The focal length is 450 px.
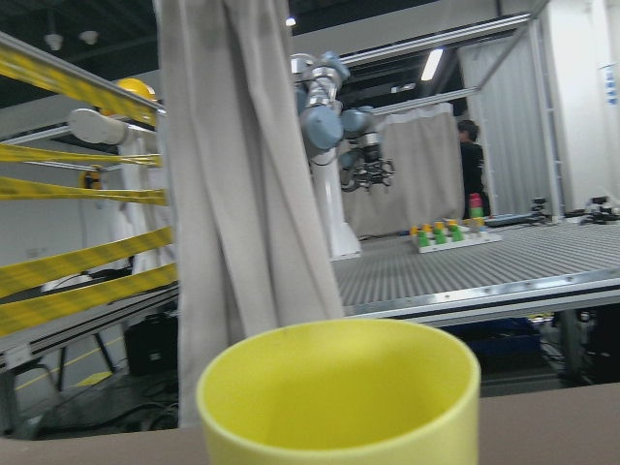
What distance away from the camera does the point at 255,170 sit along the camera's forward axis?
0.966m

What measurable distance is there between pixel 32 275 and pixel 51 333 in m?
0.193

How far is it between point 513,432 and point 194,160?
80.5 cm

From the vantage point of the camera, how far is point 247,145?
96.5 centimetres

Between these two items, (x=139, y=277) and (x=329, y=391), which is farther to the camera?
(x=139, y=277)

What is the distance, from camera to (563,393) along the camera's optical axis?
354 millimetres

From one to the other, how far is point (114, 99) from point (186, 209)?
4.489ft

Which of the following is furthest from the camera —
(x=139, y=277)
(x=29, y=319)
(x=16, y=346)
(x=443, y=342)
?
(x=139, y=277)

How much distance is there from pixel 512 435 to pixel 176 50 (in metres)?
0.947

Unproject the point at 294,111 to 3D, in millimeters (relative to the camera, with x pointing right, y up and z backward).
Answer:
(-36, 268, -979)

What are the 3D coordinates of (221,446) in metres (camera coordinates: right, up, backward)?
(-0.018, -0.043, -0.092)

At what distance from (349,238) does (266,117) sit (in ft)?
4.061

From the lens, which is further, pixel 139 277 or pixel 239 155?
pixel 139 277

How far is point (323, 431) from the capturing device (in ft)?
0.428

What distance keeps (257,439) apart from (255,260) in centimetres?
80.9

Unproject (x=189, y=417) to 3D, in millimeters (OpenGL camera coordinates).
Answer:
(-246, -370, -916)

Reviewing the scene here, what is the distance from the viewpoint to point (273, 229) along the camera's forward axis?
943mm

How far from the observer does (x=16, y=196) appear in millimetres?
1369

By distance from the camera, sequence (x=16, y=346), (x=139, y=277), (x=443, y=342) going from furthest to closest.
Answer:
(x=139, y=277) → (x=16, y=346) → (x=443, y=342)

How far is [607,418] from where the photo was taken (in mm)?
309

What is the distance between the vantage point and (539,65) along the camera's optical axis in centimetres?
197.2

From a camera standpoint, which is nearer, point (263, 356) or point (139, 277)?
point (263, 356)

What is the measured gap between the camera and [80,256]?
161.3cm
